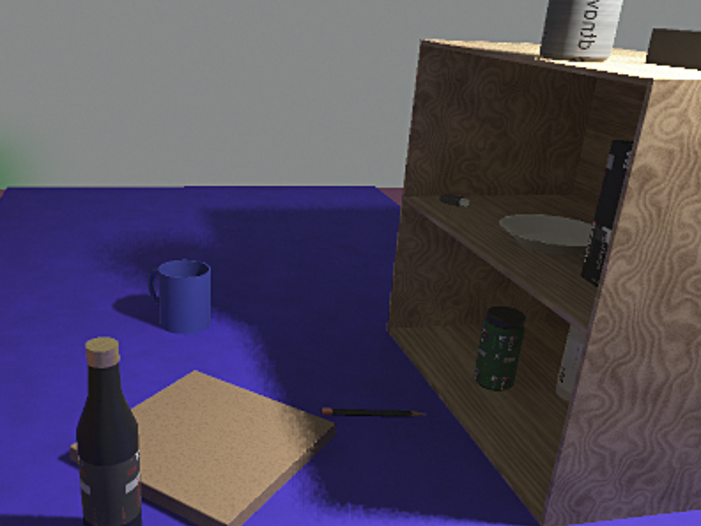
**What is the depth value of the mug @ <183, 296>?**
45.5in

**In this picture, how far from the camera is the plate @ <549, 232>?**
40.4in

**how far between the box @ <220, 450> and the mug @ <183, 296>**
14.8in

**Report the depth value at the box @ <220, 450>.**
33.3in

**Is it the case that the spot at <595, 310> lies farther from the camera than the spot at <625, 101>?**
No

